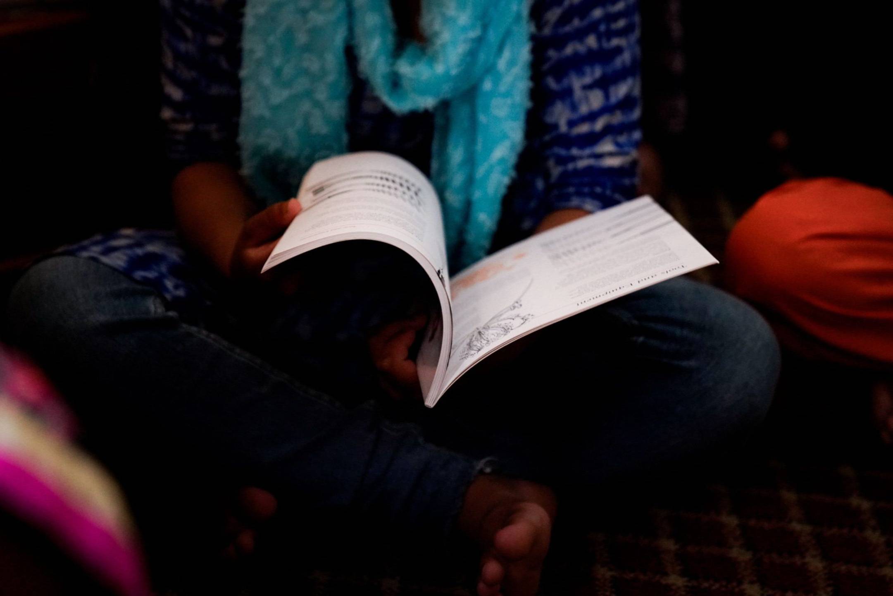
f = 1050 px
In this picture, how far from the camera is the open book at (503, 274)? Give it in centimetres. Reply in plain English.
It's 94.4 centimetres away.

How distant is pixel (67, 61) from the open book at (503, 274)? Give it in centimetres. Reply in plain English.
I get 55.7 centimetres.

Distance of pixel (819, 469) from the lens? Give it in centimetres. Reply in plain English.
Somewhere near 110.8 centimetres.

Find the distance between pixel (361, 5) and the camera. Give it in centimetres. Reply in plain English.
Looks like 102.5 centimetres.

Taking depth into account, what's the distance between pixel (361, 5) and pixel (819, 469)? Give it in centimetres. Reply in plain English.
~67.5 centimetres

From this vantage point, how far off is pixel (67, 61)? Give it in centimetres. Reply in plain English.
It's roughly 114.1 centimetres from the lens.

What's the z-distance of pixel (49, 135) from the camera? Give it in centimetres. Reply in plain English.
It's 115.3 centimetres away.

